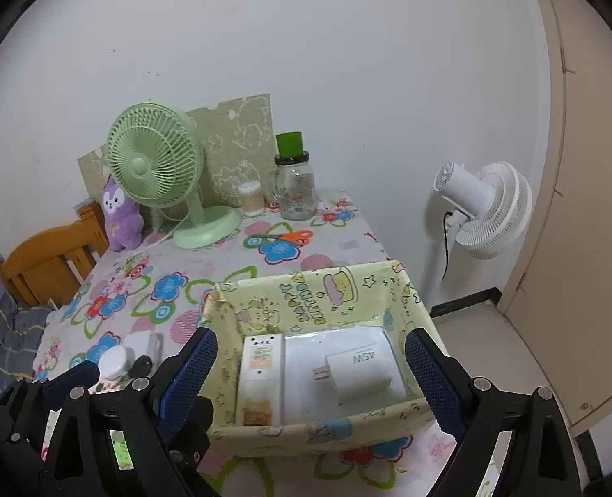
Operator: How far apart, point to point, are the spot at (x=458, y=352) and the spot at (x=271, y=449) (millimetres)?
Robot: Approximately 1135 mm
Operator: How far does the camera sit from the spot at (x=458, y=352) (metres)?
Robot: Approximately 0.939 m
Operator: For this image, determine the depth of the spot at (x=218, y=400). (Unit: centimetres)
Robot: Approximately 17.7 cm
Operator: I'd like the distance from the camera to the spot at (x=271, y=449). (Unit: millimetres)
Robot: Approximately 134 mm
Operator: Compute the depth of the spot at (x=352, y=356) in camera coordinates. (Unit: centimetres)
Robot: Approximately 22.9 cm
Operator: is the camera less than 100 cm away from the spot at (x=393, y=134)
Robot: Yes
